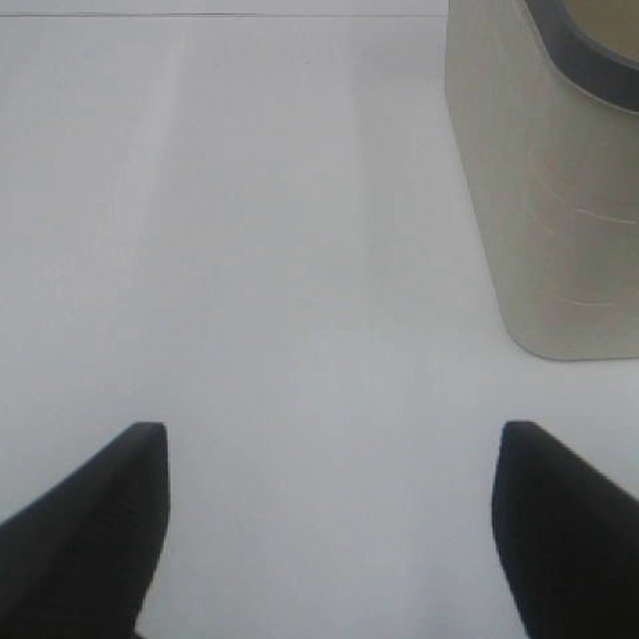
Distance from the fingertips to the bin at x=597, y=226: 9.4 in.
